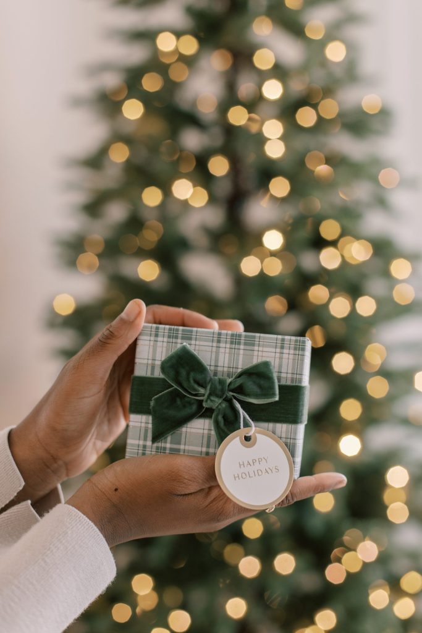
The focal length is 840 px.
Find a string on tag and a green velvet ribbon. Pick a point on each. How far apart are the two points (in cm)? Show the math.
String on tag: pixel (246, 416), depth ~ 53.1 cm
Green velvet ribbon: pixel (214, 396), depth ~ 53.5 cm
Gap across the image ~ 2.4 cm
Depth gap = 53.5 - 53.1 = 0.4 cm
Total distance = sqrt(gap across the image**2 + depth gap**2) = sqrt(2.4**2 + 0.4**2) = 2.4 cm
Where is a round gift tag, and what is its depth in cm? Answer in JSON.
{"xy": [254, 468], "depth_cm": 52.1}
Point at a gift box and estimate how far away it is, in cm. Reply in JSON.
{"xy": [213, 389], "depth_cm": 53.5}
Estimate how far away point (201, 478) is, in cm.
52.3
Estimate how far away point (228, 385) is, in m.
0.535
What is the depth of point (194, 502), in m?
0.529
